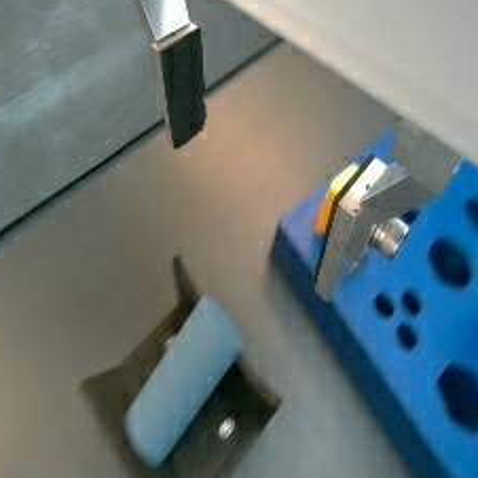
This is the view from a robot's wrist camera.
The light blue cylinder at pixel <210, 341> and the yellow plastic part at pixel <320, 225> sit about 0.144m from each other.
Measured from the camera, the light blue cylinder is 0.237m away.
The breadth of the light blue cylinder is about 0.041m.
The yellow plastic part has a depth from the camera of 0.316m.
